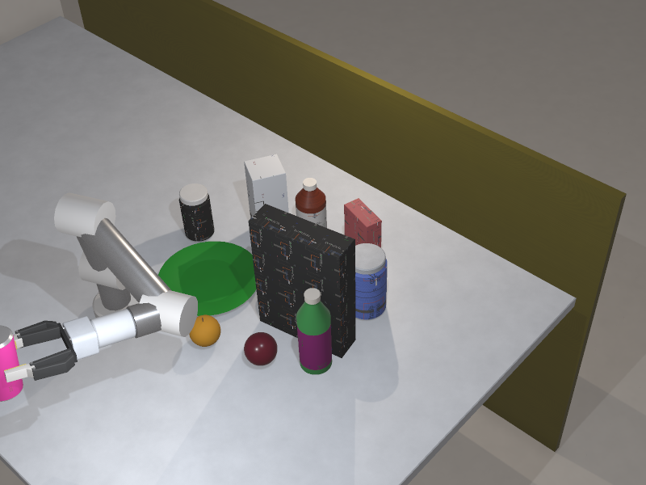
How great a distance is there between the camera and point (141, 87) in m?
2.533

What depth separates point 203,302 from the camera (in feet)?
6.342

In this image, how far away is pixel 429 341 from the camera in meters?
1.844

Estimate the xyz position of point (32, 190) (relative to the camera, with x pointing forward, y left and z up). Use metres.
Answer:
(2.225, 0.712, 0.128)

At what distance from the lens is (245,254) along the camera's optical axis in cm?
202.2

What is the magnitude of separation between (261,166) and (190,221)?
21.5 centimetres

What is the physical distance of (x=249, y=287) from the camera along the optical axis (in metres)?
1.951

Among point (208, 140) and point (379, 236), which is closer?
point (379, 236)

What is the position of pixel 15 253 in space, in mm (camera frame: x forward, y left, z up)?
(2066, 700, -25)

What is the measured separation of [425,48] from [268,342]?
2.393m

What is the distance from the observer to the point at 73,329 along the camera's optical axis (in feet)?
5.196

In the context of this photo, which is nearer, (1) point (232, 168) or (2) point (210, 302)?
(2) point (210, 302)

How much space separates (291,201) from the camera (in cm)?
216.6

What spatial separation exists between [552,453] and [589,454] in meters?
0.098

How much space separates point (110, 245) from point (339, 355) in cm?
50.0

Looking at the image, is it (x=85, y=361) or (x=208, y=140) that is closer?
(x=85, y=361)

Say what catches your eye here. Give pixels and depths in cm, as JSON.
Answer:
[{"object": "bottle", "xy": [314, 334], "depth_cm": 170.6}, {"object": "jar", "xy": [196, 212], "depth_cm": 200.7}]

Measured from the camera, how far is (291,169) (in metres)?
2.254
